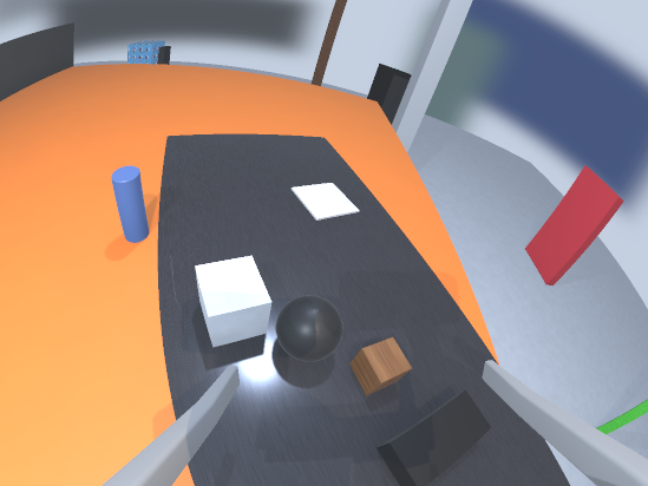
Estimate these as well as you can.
Quick one: the spot at (548, 282) nearer the lens than the tile seen at (325, 201)? Format: JSON

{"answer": false}

Report the depth value at the ball seen at (309, 328). (in inches) Roughly is fine. Format: JSON

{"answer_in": 6}

which is nearer, the spot at (96, 122) or the cylinder seen at (130, 203)
Format: JSON

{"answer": "cylinder seen at (130, 203)"}

Depth estimate for the block seen at (379, 365), please. (in inches) Roughly is fine. Format: JSON

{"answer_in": 7}

Tell me how much more distant the spot at (237, 152) is than the spot at (136, 425). (in inches) Roughly is fine. Format: JSON

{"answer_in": 10}

Tell me which of the spot at (39, 172) and the spot at (573, 198) is more distant from the lens. Format: JSON

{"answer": "spot at (573, 198)"}

